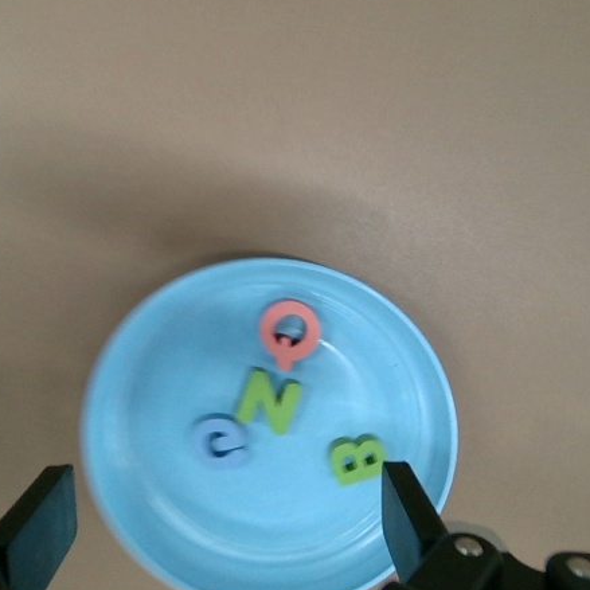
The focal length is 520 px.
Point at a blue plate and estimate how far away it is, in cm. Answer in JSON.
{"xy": [239, 510], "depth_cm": 29.8}
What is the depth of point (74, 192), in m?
0.287
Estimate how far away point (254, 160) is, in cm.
28.0
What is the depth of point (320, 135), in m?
0.277
